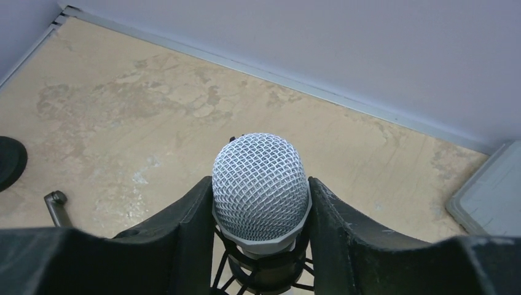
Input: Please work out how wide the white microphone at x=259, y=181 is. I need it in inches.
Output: 1.7
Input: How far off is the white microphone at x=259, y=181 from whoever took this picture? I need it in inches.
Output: 4.4
